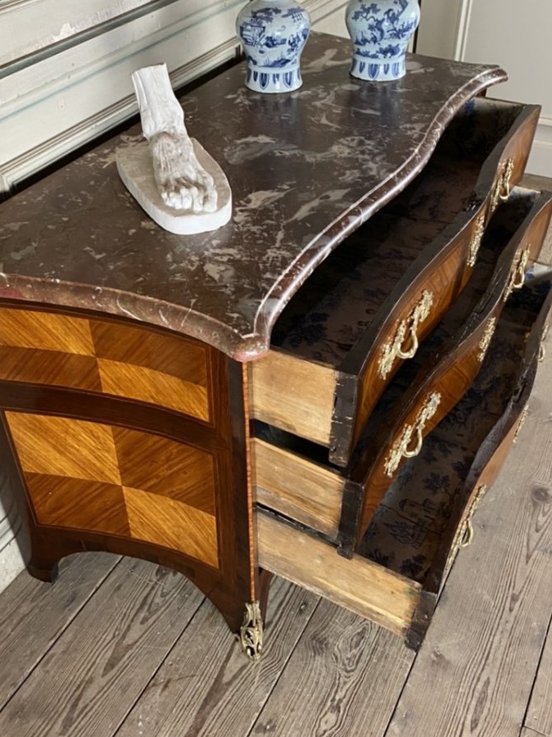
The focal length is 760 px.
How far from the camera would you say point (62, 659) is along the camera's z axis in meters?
1.12

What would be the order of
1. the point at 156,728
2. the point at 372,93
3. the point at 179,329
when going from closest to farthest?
the point at 179,329
the point at 156,728
the point at 372,93

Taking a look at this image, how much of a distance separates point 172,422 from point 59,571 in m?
0.50

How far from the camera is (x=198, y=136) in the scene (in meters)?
1.10

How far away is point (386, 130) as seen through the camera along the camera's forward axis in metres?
1.12

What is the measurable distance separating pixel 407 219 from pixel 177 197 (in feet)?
1.57

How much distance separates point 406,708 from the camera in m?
1.07

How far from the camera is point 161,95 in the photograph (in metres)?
1.01

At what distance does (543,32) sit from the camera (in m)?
2.17

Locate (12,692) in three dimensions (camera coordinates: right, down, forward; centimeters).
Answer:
(-38, 47, 108)

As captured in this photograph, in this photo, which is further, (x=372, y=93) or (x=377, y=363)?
(x=372, y=93)

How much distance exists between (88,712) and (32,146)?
79 centimetres

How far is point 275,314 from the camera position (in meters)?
0.77

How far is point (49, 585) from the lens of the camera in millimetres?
1231

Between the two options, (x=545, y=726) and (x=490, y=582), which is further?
(x=490, y=582)

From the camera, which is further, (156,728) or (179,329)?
(156,728)

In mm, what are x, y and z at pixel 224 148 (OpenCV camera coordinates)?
(-72, -308, 1072)

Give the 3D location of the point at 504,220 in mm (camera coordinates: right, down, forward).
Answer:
(409, -265, 1375)

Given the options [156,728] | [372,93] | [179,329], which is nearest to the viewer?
[179,329]

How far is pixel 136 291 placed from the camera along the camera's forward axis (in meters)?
0.78

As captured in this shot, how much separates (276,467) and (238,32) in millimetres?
709

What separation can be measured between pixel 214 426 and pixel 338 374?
0.58 ft

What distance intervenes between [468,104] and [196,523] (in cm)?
87
